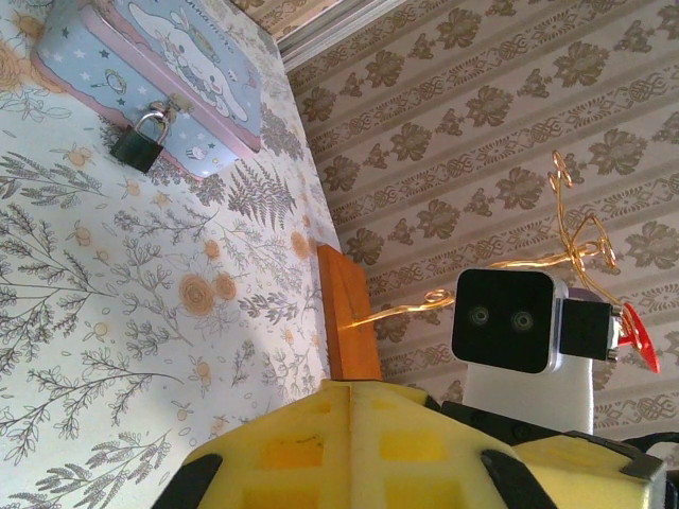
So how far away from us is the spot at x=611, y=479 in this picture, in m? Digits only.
0.086
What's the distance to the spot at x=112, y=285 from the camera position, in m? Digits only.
0.299
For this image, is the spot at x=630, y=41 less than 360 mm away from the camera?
no
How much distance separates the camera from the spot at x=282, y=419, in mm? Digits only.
75
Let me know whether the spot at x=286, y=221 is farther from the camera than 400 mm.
yes
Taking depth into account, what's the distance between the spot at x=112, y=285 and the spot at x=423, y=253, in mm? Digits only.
498
